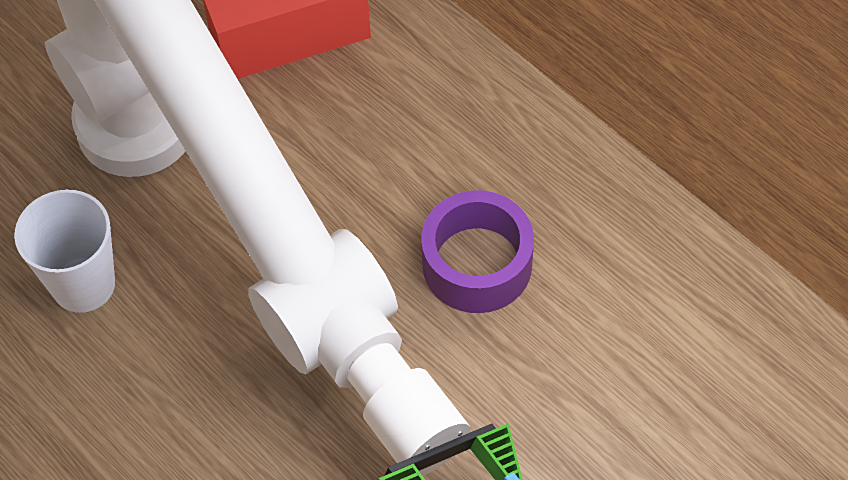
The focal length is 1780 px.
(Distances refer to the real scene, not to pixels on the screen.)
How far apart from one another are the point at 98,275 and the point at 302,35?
32.3 cm

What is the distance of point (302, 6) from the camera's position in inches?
66.19

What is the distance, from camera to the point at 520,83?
1.730 m

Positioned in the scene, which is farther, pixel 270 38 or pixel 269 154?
pixel 270 38

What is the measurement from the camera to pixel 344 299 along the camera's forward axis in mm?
1472

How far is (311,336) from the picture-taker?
4.806ft

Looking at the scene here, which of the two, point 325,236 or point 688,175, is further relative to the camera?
point 688,175

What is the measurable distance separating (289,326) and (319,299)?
3.4cm

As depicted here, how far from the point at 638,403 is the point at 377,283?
0.861 ft

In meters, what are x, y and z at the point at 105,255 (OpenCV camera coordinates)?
(-0.277, 0.013, 1.550)

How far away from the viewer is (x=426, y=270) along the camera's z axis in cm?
160.0

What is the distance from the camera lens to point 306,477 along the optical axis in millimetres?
1532

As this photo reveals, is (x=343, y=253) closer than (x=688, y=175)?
Yes

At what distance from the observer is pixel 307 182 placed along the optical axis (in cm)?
167.9

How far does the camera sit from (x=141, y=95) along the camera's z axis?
63.18 inches

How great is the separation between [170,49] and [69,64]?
0.612 feet

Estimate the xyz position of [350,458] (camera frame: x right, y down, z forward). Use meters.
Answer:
(-0.064, 0.189, 1.540)
